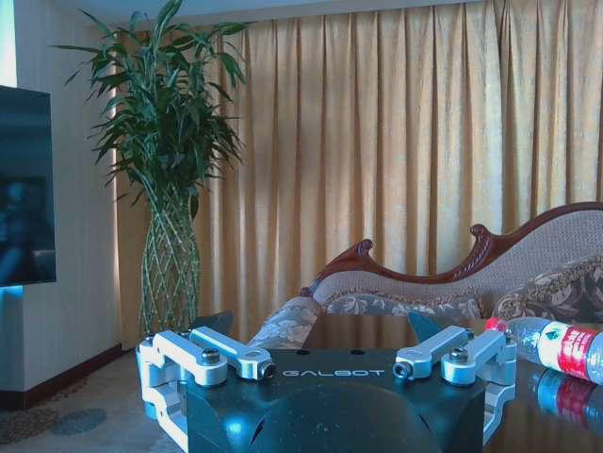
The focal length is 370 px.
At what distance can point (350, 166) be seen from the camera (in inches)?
96.99

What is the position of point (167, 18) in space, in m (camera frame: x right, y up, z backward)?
(-0.653, 1.019, -1.764)

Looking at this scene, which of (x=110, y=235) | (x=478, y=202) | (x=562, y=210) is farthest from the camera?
(x=110, y=235)

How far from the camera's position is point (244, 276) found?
2.57 metres

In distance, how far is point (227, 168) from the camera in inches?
102.03

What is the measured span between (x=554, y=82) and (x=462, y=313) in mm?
1677

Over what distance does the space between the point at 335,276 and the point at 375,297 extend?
29.1 cm

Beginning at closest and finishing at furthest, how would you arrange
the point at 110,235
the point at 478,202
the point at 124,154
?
1. the point at 124,154
2. the point at 478,202
3. the point at 110,235

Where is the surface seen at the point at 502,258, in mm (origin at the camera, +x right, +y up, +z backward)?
(980, -132, -1818)

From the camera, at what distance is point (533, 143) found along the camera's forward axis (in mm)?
2317

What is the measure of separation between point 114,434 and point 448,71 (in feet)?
9.04

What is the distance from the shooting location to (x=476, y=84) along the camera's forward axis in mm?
2313

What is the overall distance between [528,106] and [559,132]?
0.25 m

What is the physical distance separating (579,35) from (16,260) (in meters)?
3.38

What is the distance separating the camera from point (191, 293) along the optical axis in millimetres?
1969

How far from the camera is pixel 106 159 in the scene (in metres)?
2.59

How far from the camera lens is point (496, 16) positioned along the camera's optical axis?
7.529ft

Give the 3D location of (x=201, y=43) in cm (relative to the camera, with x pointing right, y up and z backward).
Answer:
(-52.9, 96.6, -190.4)

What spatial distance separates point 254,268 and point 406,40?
1.81 metres

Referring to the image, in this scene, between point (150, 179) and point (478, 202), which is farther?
point (478, 202)

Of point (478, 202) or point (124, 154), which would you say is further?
point (478, 202)

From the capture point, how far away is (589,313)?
4.876 ft

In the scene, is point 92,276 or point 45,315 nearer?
point 45,315
